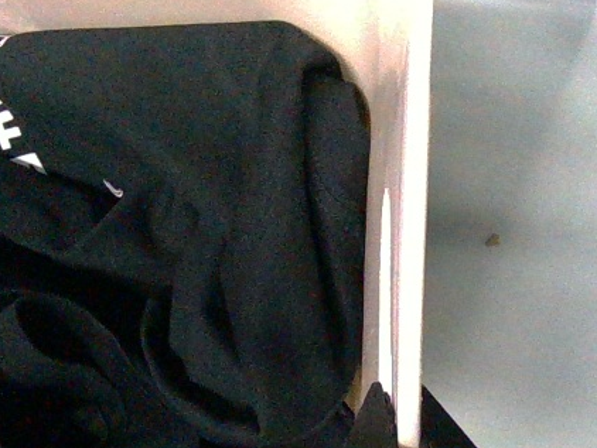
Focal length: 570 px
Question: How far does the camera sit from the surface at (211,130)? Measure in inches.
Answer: I'd say 9.4 in.

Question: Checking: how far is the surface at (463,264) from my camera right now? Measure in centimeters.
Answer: That's 33.9 cm.

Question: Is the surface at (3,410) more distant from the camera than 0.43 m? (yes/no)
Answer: No

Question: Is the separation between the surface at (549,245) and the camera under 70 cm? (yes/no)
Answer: Yes

